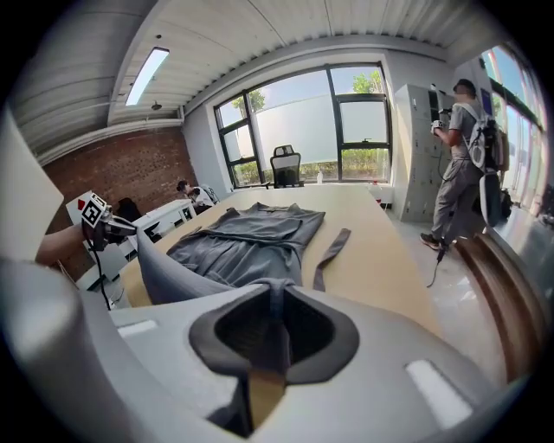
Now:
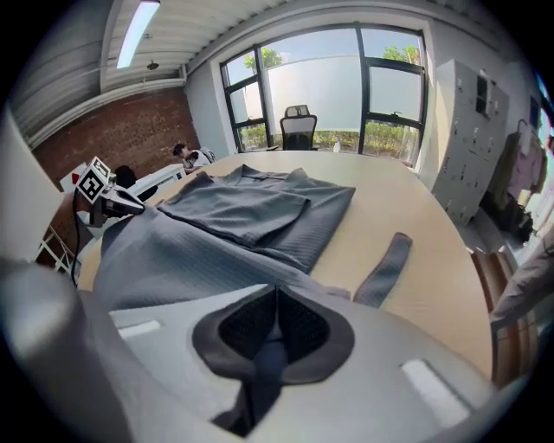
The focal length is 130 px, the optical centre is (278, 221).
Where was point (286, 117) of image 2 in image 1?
[275, 156]
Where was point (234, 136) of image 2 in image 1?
[229, 173]
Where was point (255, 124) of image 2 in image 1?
[248, 161]
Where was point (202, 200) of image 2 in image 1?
[239, 225]
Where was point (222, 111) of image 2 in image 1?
[218, 150]
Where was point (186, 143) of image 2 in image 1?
[186, 179]
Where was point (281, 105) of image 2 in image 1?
[269, 145]
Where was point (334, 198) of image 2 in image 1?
[314, 218]
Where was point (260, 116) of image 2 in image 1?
[252, 154]
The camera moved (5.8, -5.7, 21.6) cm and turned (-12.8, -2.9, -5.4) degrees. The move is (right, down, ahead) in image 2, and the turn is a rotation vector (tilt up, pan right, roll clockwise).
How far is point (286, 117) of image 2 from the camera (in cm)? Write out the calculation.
In image 1: (275, 156)
Lens distortion: too large to triangulate
Depth by eye ≈ 150.5 cm
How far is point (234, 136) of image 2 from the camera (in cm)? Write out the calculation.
In image 1: (229, 173)
Lens distortion: too large to triangulate
Depth by eye ≈ 260.4 cm
